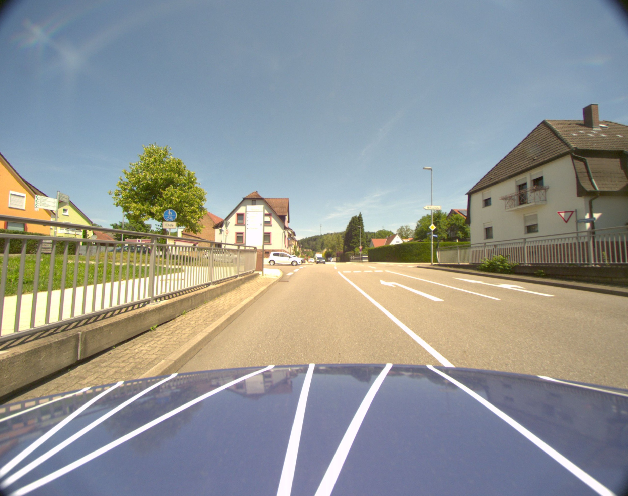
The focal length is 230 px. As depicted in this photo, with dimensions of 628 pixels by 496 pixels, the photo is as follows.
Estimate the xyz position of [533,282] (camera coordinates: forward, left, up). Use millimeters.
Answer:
(9364, -8869, -1386)

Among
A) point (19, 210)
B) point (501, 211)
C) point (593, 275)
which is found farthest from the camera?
point (19, 210)

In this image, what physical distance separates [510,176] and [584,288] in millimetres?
13251

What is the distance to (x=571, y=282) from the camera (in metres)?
8.79

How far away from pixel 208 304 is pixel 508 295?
9.33m

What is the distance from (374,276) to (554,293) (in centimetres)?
736

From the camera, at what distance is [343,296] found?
26.5ft

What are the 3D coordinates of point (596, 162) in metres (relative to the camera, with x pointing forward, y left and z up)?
(13.69, -16.62, 5.02)

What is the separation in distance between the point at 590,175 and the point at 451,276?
9773 mm

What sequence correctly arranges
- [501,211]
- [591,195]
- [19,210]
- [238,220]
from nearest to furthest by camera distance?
[591,195] < [501,211] < [19,210] < [238,220]

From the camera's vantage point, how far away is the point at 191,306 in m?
5.19

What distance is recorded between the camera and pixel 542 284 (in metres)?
8.77

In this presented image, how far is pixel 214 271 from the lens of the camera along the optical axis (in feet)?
22.4

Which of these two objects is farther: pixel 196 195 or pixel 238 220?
pixel 238 220

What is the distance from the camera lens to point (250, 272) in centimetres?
1067

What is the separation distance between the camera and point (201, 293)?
20.3 feet

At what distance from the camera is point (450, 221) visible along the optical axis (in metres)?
33.9

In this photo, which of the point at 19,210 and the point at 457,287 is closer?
the point at 457,287

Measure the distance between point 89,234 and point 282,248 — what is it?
40.8 m

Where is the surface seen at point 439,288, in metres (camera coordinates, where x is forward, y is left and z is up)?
(9.29, -5.04, -1.62)

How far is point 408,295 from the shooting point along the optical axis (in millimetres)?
7843

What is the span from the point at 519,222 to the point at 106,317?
76.2 ft

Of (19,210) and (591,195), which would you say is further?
(19,210)
